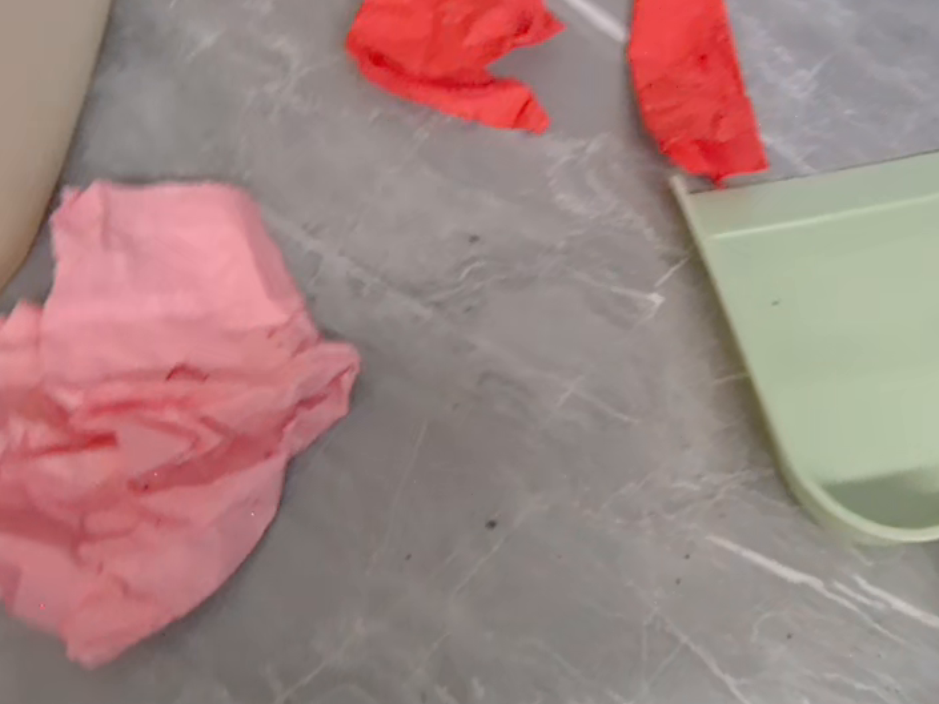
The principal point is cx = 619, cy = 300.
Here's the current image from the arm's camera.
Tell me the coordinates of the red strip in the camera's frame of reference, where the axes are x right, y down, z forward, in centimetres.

(3.3, -7.1, 29.6)

